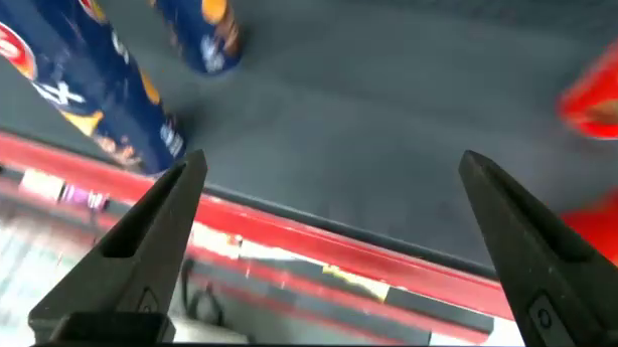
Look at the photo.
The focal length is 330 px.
(1) What distance is there between the spot at (467, 249) and the spot at (341, 51) in millimetres? No need to be exact. Say it as you would aloud.
Solution: Two hundred thirty-nine millimetres.
(2) Which one's nearer, the spot at (467, 249) or the spot at (585, 11)?
Solution: The spot at (467, 249).
(3) Tell me the distance from the camera to the spot at (99, 22). (in millimetres) No need to be exact. Say it as you would aloud.
Solution: One hundred eighty-one millimetres.
(4) Can you tell if the spot at (100, 137) is closer to the camera than the spot at (341, 51)?
Solution: Yes.
(5) Need the closer of the spot at (119, 67) and the spot at (287, 146) to the camera.
Solution: The spot at (119, 67).
